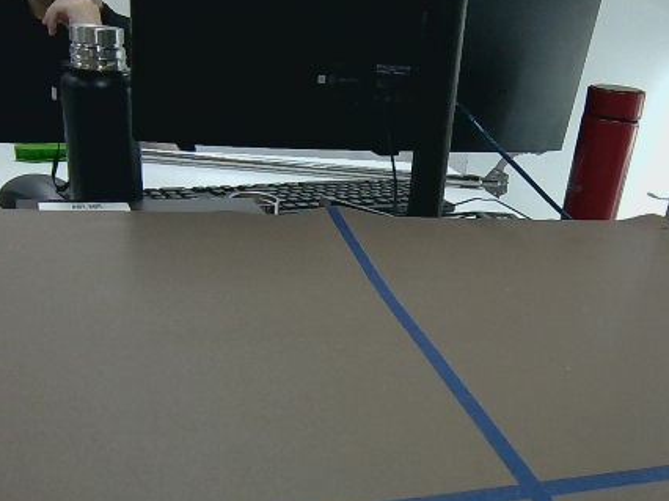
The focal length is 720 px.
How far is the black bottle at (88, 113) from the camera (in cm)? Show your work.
True size ≈ 6.1 cm
Opposite edges: (63, 116), (131, 110)
Size in the image = √((131 − 63)² + (116 − 110)²) = 68 px
Distance from the camera = focal length × true size ÷ size in the image = 720 × 6.1 ÷ 68 = 64.6 cm
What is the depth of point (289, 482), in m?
0.302
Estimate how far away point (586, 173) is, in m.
0.800
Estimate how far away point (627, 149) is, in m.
0.788
